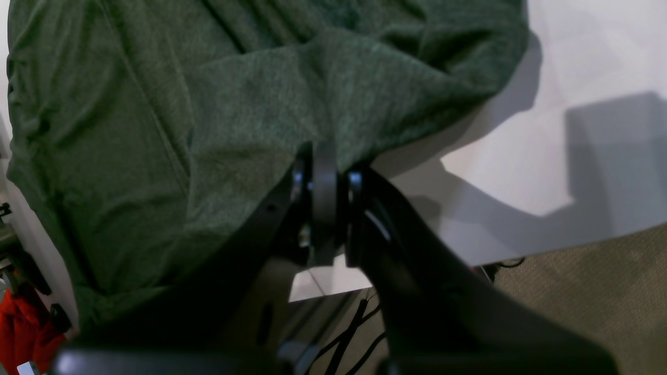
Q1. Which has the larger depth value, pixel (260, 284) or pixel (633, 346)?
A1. Farther: pixel (633, 346)

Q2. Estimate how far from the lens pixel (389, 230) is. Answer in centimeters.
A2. The camera is 7.4 cm from pixel (389, 230).

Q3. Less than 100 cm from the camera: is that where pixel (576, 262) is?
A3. yep

